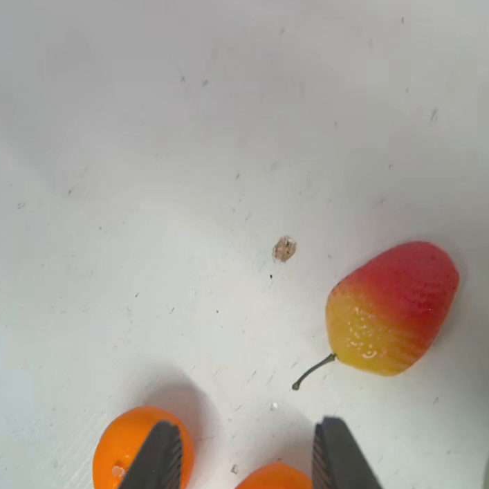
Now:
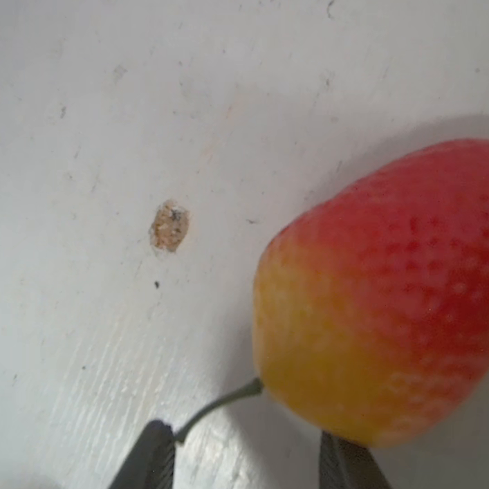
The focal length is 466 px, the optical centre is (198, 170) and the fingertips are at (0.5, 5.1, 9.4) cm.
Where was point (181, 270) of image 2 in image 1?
[286, 272]
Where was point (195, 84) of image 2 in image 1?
[313, 182]
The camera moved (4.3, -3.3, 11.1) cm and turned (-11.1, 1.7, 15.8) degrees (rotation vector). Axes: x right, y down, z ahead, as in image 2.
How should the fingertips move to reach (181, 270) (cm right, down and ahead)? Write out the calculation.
In image 1: (286, 272)
Lens distortion: small
Without the rotation = (286, 272) rotated by (11.1, -1.7, -15.8) degrees = (282, 156)
Parallax in y = 156 - 270 = -114 px
Pixels from centre = 156 - 170 = -14 px
Depth = (focal length × move down - pixels from centre × move ahead) / parallax = (466 × (-3.3) - (-14) × 11.1) / (-114) = (-1537.8 - (-155.4)) / (-114) = -1382.4 / (-114) = 12.1 cm
Right of the camera ≈ -0.4 cm
Down from the camera ≈ 2.4 cm
From the fingertips = (right, down, depth) - fingertips = (-0.4, 2.4, 12.1) - (0.5, 5.1, 9.4) = (-0.9, -2.7, 2.7) cm
Between the fingers? no
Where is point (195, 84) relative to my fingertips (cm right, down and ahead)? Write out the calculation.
In image 1: (313, 182)
Lens distortion: small
Without the rotation = (313, 182) rotated by (11.1, -1.7, -15.8) degrees = (287, 62)
Parallax in x = 287 - 195 = 92 px
Pixels from centre = 287 - 198 = 89 px
Depth = (focal length × move right - pixels from centre × move ahead) / parallax = (466 × 4.3 - 89 × 11.1) / 92 = (2003.8 - 987.9) / 92 = 1015.9 / 92 = 11.0 cm
Right of the camera = (x - centre x) × depth / focal length = (195 - 198) × 11.0 / 466 = -0.1 cm
Down from the camera = (y - centre y) × depth / focal length = (84 - 170) × 11.0 / 466 = -2.0 cm
From the fingertips = (right, down, depth) - fingertips = (-0.1, -2.0, 11.0) - (0.5, 5.1, 9.4) = (-0.6, -7.1, 1.6) cm
Between the fingers? no
